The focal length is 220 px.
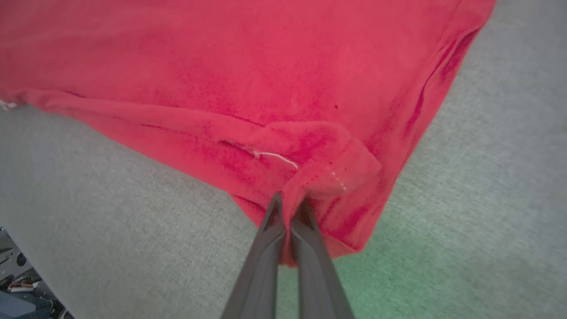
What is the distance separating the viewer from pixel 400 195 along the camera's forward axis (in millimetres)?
111

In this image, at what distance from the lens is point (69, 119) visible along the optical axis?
0.528ft

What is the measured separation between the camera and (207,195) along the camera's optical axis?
0.128 m

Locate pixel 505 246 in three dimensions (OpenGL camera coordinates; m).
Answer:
(0.108, -0.042, -0.100)

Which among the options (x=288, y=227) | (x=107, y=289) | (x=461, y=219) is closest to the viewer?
(x=288, y=227)

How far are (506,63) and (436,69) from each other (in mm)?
50

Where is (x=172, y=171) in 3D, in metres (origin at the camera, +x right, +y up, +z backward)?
(-0.068, -0.007, -0.134)

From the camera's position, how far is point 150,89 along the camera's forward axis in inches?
5.39

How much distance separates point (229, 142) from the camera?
0.122 m

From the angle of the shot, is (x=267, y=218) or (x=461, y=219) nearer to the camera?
(x=267, y=218)

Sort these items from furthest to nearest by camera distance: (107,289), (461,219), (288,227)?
(107,289), (461,219), (288,227)

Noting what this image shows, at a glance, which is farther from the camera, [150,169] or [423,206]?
[150,169]

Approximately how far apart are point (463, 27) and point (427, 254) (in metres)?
0.125

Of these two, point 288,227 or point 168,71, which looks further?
point 168,71

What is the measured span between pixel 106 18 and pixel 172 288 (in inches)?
7.71

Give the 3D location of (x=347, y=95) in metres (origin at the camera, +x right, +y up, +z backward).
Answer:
(0.035, 0.035, -0.118)

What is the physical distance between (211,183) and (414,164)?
0.110 meters

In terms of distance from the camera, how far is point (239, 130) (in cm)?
12.0

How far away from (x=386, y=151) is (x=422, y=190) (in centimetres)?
2.8

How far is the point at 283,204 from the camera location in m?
0.088

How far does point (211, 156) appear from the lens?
0.123m

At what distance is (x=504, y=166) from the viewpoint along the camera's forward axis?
0.107 m

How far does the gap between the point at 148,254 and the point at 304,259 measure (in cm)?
11.1
